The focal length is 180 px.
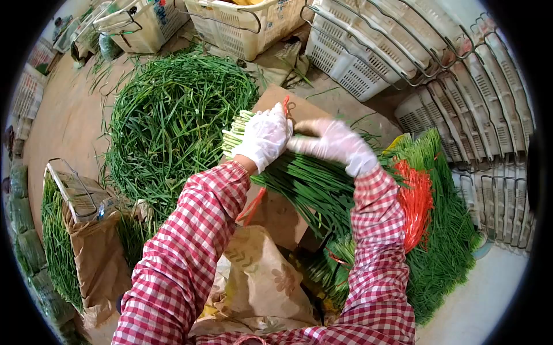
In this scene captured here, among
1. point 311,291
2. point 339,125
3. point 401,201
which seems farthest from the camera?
point 311,291

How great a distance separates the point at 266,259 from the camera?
11.24 inches

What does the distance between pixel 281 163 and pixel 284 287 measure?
23.4 centimetres

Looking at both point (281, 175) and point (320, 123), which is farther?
point (281, 175)

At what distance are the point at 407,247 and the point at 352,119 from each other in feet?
2.015

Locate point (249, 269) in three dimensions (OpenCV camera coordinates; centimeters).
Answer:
(-3.6, 15.5, 25.5)

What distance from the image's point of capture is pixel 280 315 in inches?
9.28

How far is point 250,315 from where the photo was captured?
226 millimetres

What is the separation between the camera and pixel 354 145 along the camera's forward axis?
0.243m

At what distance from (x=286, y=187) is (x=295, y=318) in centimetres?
28.1

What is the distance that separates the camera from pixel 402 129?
32.01 inches

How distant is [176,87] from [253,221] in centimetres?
52.2

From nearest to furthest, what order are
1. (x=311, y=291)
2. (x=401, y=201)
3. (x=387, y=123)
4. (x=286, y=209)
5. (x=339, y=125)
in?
(x=339, y=125) → (x=286, y=209) → (x=401, y=201) → (x=311, y=291) → (x=387, y=123)

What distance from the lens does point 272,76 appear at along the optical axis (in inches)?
28.22

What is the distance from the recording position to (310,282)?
26.92 inches

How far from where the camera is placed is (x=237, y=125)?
363mm

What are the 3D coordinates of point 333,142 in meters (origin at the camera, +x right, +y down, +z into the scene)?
(0.094, -0.048, 0.256)

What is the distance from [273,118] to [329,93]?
1.887ft

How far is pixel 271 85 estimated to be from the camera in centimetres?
45.1

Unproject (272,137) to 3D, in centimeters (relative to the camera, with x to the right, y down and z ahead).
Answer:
(0.1, -6.6, 31.0)

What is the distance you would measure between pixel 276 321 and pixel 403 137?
3.147 feet

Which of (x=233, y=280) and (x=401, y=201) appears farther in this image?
(x=401, y=201)

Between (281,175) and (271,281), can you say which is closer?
(271,281)
